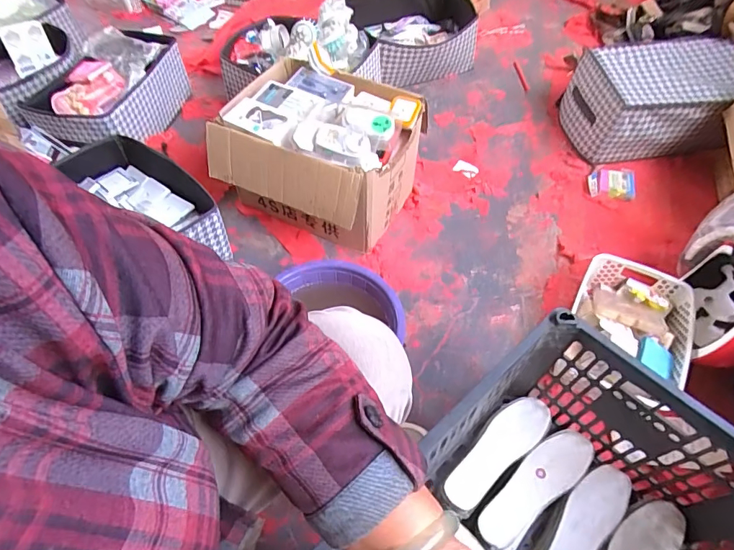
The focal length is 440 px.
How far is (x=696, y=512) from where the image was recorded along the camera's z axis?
0.683 metres

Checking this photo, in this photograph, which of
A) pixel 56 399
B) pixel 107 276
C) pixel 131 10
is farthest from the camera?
pixel 131 10

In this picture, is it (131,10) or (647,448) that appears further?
(131,10)

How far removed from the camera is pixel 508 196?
118.0 cm

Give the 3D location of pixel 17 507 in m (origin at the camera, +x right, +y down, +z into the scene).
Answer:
(-0.132, 0.088, 0.158)

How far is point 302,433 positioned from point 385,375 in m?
0.105

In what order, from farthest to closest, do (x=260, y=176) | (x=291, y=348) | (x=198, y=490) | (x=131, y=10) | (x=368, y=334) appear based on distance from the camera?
1. (x=131, y=10)
2. (x=260, y=176)
3. (x=368, y=334)
4. (x=291, y=348)
5. (x=198, y=490)

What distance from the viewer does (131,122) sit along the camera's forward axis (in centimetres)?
126.2

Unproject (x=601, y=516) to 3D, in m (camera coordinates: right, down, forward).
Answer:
(0.356, 0.370, 0.695)

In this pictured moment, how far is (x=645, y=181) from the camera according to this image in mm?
1226

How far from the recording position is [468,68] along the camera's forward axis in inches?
60.65

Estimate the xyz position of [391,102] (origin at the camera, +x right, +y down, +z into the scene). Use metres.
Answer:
(0.052, -0.381, 0.976)

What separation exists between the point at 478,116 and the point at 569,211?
43.7cm

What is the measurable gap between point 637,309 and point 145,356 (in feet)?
3.076

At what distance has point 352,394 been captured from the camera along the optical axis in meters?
0.323

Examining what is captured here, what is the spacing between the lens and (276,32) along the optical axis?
1.463 metres

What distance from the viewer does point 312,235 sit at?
1.108m

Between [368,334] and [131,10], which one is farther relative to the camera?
[131,10]

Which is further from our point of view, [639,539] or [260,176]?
[260,176]

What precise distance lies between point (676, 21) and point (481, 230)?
40.21 inches

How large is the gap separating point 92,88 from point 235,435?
1425 mm

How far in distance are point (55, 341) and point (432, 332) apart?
823 millimetres

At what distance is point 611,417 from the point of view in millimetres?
689
